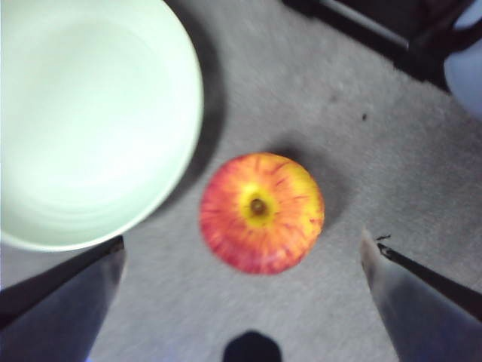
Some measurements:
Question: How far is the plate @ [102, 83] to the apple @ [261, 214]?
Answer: 16.6 cm or so.

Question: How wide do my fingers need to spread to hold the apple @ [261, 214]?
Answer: roughly 6.7 cm

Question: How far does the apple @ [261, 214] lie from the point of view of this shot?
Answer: 18.4 cm.

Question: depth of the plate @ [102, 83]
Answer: The plate @ [102, 83] sits about 25.8 cm away.

